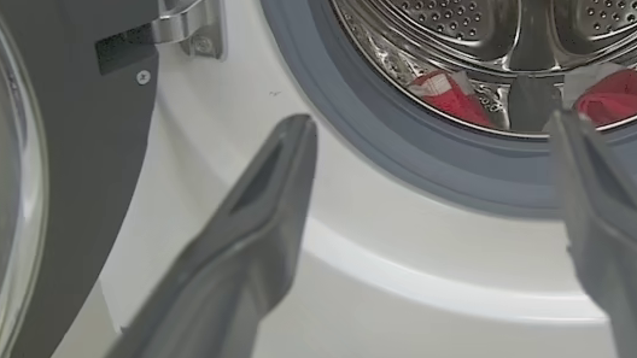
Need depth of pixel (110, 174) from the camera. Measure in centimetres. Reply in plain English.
The camera depth at pixel (110, 174) is 35 cm.

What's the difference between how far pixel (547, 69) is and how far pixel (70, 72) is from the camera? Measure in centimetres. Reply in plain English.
From the camera, pixel (547, 69) is more distant than pixel (70, 72) by 42 cm.

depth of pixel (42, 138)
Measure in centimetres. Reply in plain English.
Pixel (42, 138) appears at a camera distance of 21 cm.

